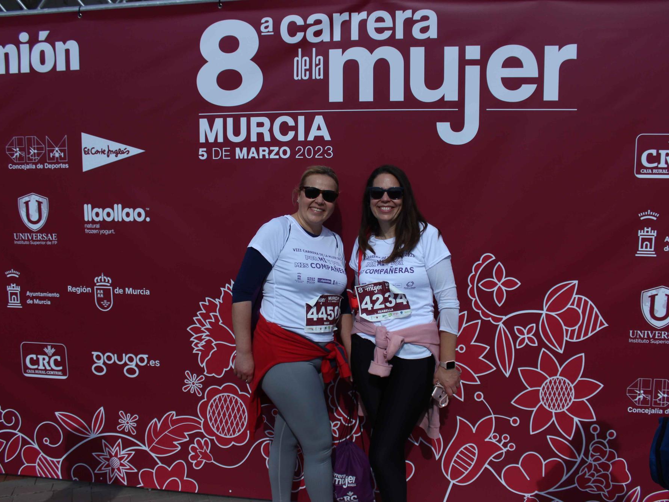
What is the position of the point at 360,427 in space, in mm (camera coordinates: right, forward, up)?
(150, 2665, -1020)

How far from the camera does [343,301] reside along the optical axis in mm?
2361

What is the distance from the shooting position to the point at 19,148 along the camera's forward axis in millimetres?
2792

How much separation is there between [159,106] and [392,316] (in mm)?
1772

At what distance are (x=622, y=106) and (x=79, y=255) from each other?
3110 millimetres

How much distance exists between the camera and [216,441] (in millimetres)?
2763

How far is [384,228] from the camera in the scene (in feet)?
7.44

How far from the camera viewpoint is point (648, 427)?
245 centimetres

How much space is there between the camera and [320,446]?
2.13m

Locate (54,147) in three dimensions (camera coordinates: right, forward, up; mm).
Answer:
(-1664, 2760, 616)

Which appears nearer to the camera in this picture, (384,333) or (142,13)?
(384,333)

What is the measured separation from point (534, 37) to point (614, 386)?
1877 mm

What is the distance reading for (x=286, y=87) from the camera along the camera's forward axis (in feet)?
8.37

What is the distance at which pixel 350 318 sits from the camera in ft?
7.77

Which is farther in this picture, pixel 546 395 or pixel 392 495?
pixel 546 395

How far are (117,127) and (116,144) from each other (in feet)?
0.32

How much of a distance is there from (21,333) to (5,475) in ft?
3.06

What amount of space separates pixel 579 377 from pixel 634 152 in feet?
3.95

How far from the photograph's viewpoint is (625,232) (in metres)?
2.38

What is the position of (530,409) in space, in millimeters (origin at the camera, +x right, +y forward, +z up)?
(1071, 2524, -869)
